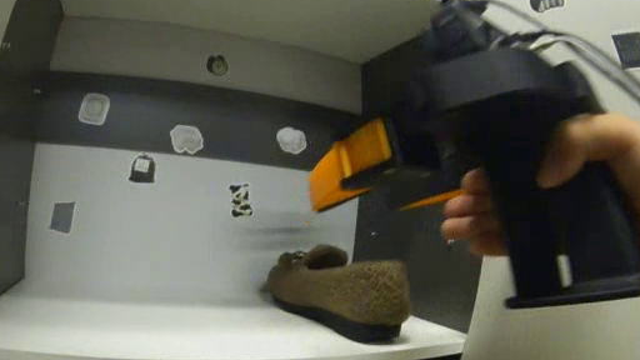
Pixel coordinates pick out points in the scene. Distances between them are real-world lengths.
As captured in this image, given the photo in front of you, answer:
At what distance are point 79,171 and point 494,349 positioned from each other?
0.53 metres

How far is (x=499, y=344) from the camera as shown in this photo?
331 millimetres

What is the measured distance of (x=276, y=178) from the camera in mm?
567

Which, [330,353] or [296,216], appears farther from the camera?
[296,216]

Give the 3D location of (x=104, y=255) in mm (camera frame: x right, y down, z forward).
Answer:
(-272, 107, 446)

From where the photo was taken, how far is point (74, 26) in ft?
1.45

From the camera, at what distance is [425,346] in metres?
0.34

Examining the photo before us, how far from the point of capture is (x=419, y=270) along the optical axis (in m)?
0.48

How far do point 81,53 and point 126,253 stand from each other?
12.53 inches

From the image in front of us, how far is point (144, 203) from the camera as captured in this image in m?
0.47

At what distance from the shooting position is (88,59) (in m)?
0.45

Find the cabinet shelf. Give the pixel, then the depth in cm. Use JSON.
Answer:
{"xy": [140, 338], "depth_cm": 27.1}

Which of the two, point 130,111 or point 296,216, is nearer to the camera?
point 130,111

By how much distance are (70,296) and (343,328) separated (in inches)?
11.84

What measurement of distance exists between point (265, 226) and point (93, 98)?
1.019 feet

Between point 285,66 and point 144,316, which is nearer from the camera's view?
point 144,316

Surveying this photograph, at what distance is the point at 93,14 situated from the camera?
45.2cm

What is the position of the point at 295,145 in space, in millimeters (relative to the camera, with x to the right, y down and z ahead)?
(-34, -57, 584)
